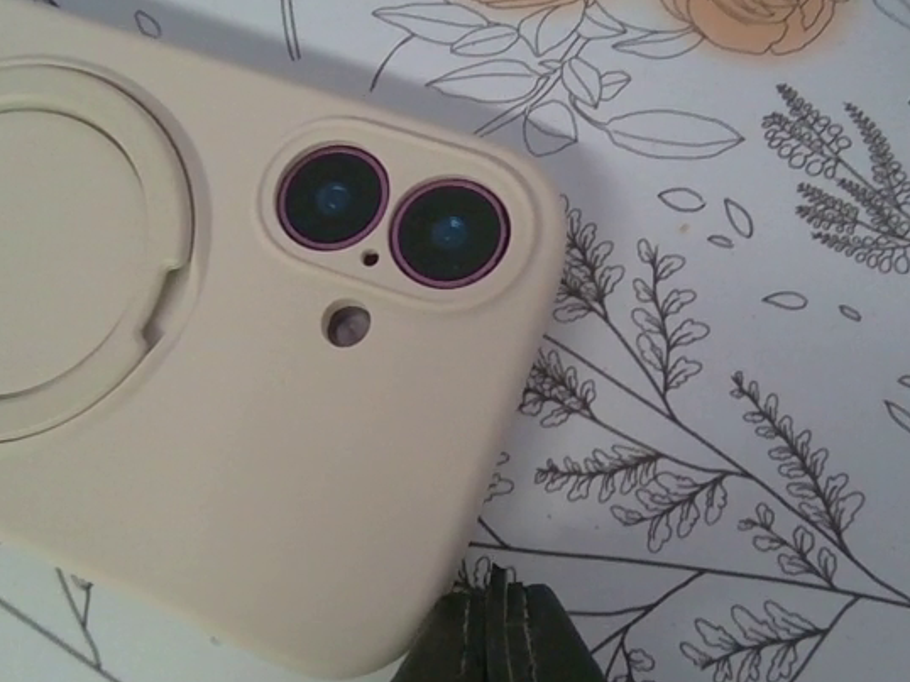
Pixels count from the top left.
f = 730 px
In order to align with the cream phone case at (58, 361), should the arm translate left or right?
left
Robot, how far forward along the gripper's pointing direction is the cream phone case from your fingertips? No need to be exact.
2 centimeters
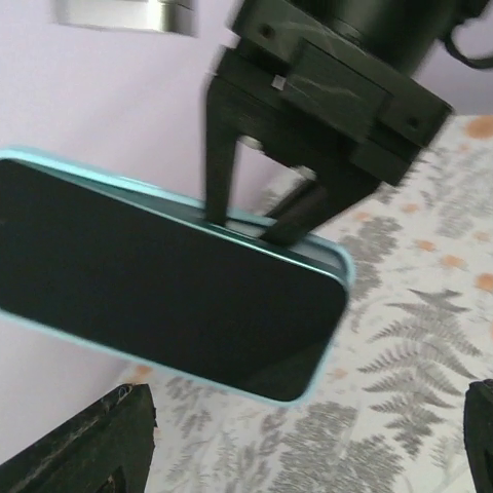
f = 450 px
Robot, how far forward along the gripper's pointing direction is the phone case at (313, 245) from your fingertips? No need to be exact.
10 centimeters
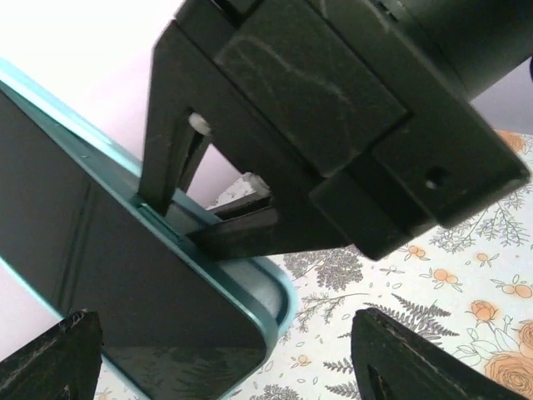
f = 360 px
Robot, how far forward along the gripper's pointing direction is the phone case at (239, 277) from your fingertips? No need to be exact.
2 centimeters
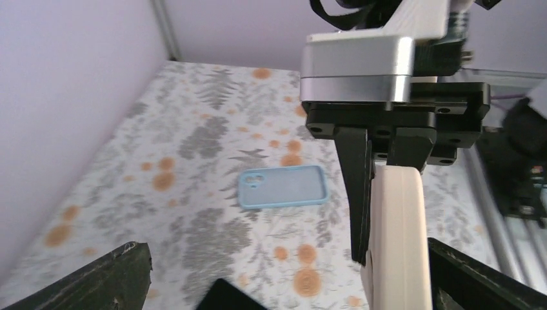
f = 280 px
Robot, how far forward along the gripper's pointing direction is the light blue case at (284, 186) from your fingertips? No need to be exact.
36 centimeters
